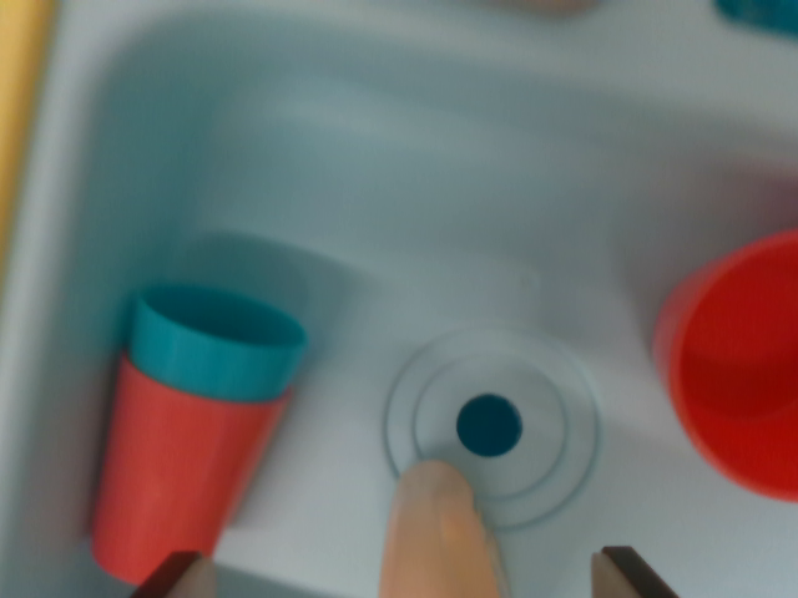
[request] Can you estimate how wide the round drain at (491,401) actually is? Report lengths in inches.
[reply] 2.3
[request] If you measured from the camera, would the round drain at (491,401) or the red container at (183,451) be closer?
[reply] red container
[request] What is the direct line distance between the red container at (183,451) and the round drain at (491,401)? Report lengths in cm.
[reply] 8.3
